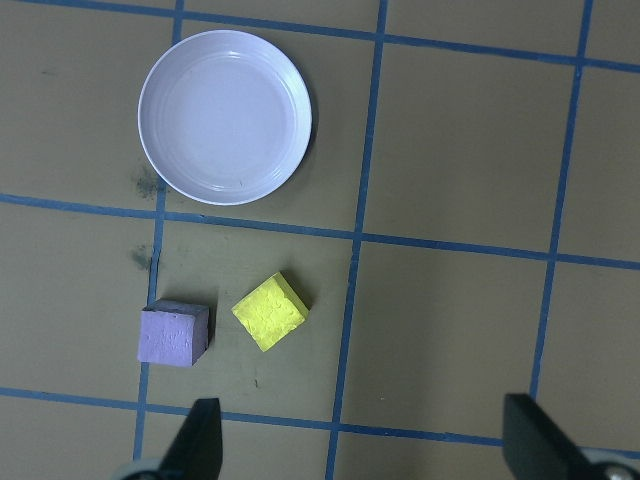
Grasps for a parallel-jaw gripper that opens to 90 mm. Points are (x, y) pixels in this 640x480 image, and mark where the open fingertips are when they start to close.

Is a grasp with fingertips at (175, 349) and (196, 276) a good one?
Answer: No

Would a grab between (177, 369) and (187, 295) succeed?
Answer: Yes

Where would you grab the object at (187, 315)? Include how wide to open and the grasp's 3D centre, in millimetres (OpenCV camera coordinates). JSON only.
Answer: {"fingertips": [[170, 292], [170, 368]], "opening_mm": 88, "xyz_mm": [-179, 108, 535]}

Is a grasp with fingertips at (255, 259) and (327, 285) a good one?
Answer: No

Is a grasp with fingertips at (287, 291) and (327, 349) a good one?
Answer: No

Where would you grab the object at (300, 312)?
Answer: [[250, 279], [292, 336]]

